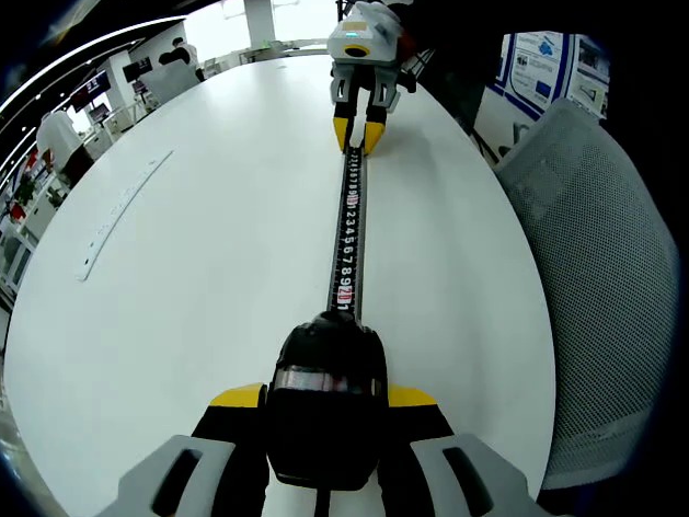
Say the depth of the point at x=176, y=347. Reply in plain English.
The depth is 6 inches.

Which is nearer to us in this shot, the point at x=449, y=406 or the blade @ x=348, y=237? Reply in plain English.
Pretty sure it's the point at x=449, y=406.

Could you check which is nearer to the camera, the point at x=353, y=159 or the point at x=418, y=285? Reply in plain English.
It looks like the point at x=418, y=285 is nearer.

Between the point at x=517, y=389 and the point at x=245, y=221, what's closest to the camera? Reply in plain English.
Closer: the point at x=517, y=389

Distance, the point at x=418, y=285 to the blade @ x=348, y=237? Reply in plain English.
roughly 3 inches

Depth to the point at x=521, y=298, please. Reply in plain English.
Roughly 7 inches from the viewpoint.

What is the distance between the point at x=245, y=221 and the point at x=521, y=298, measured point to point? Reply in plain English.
roughly 11 inches

